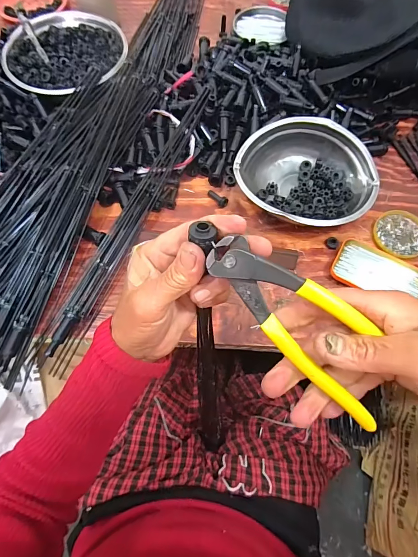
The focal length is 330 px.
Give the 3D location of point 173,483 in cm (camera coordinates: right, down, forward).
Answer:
(-5.5, 31.6, 51.0)

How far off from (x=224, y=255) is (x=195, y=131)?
0.443 metres

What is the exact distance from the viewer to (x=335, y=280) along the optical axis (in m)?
0.498

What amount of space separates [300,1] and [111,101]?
18.25 inches

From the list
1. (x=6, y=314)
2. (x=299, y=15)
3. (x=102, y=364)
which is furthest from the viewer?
(x=299, y=15)

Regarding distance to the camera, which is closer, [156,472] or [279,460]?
[156,472]

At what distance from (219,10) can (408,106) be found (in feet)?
1.616

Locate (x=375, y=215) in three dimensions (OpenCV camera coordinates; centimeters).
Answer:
(28.3, -10.7, 56.1)

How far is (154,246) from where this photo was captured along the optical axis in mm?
248

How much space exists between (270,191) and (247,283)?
1.240ft

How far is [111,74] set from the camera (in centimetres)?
60.0

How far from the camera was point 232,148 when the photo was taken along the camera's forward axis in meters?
0.594

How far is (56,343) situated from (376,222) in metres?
0.528

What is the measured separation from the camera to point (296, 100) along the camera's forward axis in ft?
1.933

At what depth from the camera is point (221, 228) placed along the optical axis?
0.221 meters

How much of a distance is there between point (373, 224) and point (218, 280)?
41.6 cm

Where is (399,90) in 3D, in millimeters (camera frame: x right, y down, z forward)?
(373, -367, 645)

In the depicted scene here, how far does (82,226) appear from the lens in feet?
1.696

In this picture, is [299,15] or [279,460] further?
[299,15]

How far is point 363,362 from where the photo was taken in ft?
0.649

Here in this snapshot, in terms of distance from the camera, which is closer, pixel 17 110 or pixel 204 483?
pixel 204 483

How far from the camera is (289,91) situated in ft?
1.974

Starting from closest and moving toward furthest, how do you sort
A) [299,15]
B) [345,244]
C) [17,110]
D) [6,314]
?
[6,314] → [345,244] → [17,110] → [299,15]
